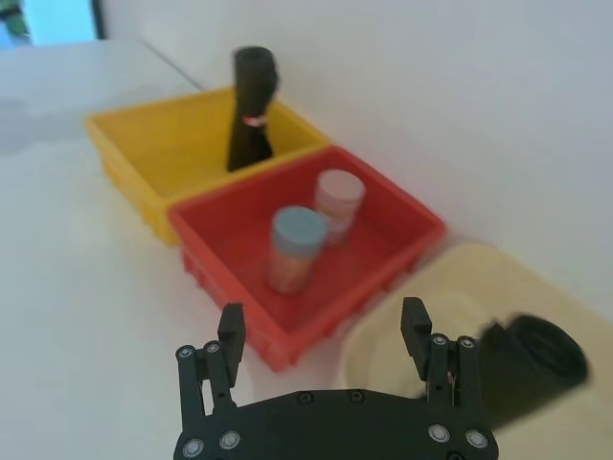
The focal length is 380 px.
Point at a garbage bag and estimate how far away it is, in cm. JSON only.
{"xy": [536, 369], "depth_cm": 20.0}
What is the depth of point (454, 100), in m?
0.365
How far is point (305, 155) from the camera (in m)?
0.450
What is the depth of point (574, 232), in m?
0.336
